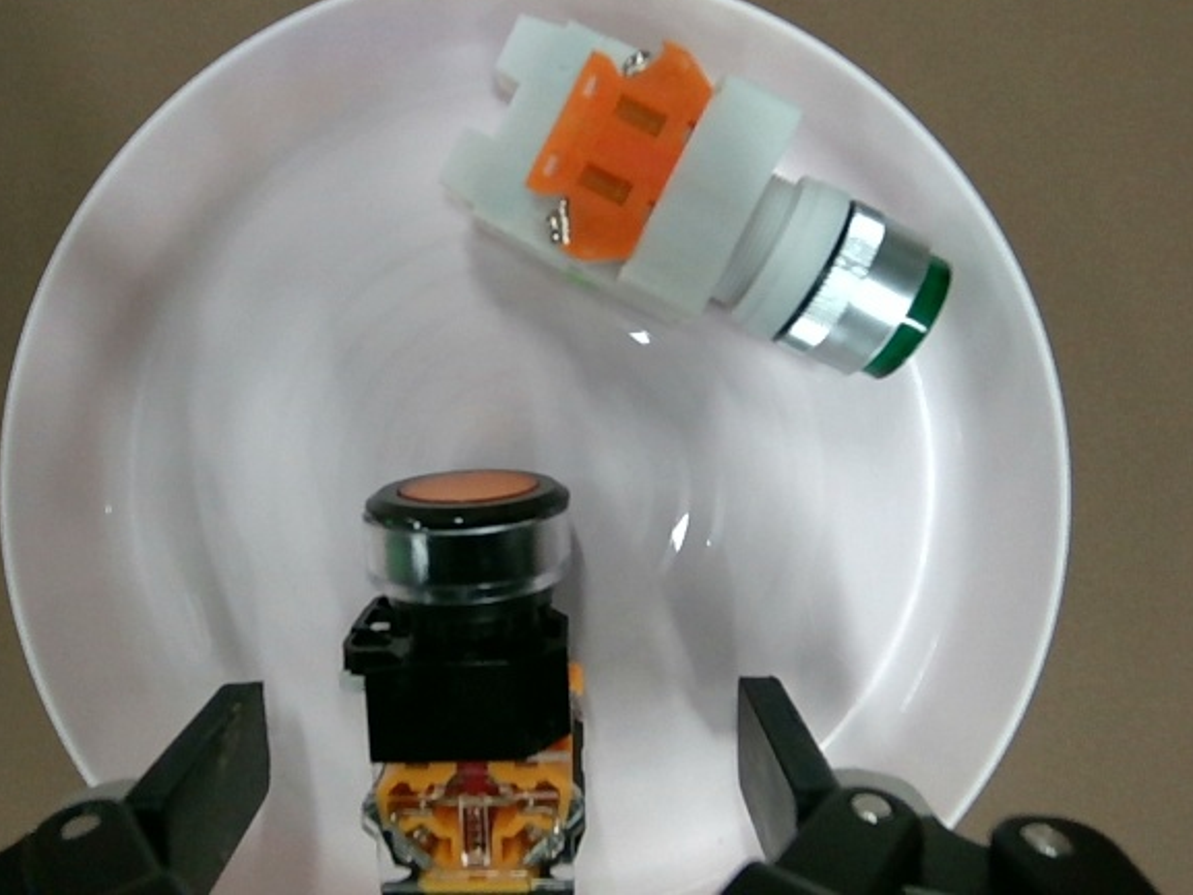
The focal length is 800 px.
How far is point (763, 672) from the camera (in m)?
0.152
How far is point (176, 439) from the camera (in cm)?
15.2
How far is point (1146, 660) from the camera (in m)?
0.155
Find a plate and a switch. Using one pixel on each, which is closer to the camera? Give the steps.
Plate: pixel (201, 422), depth ≈ 15.2 cm
Switch: pixel (503, 759), depth ≈ 12.9 cm
Comparison: 12.9 < 15.2
Closer: switch
